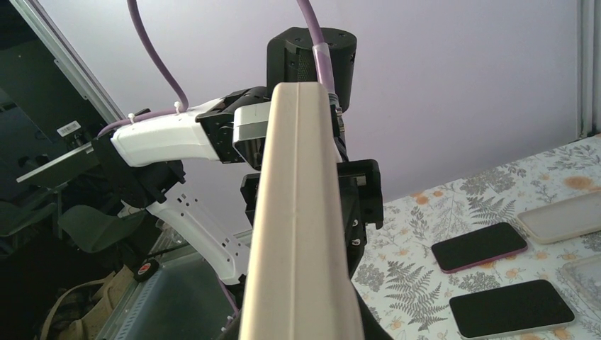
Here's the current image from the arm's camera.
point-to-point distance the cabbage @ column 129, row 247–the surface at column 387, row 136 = not in frame
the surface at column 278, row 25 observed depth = 25 inches
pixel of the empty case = column 560, row 218
